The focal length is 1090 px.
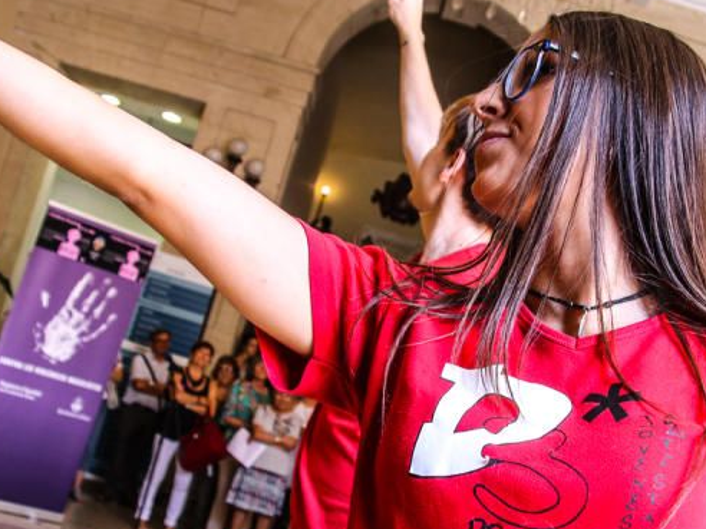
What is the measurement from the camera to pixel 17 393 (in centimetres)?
732

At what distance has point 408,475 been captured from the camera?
97cm

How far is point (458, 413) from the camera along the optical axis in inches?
39.0

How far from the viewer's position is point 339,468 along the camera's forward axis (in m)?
1.92

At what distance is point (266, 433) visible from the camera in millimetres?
8486

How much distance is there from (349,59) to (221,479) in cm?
839

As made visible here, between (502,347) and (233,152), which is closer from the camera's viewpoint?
(502,347)

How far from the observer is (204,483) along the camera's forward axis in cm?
1025

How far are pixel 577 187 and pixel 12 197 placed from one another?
10.3 meters

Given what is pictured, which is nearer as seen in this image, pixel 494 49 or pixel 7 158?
pixel 7 158

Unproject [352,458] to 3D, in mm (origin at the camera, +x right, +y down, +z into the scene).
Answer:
(-1, 341, 1914)

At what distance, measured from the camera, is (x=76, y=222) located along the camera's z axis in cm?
756

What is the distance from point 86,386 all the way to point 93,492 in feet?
11.5

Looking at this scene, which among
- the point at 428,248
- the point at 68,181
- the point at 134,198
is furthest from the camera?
the point at 68,181

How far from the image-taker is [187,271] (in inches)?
450

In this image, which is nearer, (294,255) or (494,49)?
(294,255)

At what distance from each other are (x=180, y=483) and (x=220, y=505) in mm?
489

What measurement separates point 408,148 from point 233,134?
28.3ft

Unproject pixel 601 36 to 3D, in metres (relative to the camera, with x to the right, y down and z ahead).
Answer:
(0.25, -0.23, 1.11)

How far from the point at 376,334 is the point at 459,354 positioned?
0.28ft

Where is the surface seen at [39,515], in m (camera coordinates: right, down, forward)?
(-2.05, 1.65, 7.28)

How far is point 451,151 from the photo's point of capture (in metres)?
1.98

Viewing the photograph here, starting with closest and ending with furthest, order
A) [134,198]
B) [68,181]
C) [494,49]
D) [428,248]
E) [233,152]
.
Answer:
[134,198] → [428,248] → [233,152] → [494,49] → [68,181]
